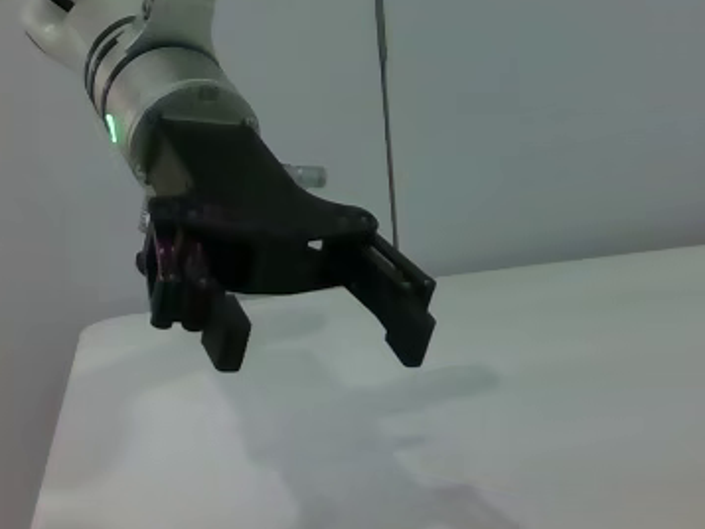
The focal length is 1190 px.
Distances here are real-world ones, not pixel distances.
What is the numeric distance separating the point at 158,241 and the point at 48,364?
0.47 metres

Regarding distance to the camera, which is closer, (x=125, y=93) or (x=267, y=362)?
(x=125, y=93)

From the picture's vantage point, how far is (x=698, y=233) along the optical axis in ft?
3.12

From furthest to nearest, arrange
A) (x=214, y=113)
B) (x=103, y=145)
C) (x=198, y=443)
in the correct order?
(x=103, y=145), (x=198, y=443), (x=214, y=113)

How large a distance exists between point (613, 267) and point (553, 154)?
3.81 inches

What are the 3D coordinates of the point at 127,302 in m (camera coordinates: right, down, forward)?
(-0.161, 0.027, 0.871)

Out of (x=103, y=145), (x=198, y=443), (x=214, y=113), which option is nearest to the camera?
(x=214, y=113)

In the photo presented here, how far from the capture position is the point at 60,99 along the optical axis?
818 millimetres

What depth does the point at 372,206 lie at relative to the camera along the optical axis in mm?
889

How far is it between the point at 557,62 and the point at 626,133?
0.08 m

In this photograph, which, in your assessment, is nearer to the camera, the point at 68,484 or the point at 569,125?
the point at 68,484

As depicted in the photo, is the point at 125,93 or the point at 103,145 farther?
the point at 103,145

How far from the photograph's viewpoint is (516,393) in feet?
2.18

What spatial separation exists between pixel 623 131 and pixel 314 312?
0.925ft

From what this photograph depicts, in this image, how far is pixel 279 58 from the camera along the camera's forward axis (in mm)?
839

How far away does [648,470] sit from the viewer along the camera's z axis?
56.6cm

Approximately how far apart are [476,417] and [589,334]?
14.2 cm

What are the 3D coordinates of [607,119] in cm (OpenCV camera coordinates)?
(19.5, -11.1, 90.4)

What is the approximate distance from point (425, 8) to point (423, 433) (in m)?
0.35

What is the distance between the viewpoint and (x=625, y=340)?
737 mm

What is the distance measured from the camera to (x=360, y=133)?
0.87 metres

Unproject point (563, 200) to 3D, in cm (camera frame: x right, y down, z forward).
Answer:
(16.4, -5.0, 91.9)

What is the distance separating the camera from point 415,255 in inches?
35.76
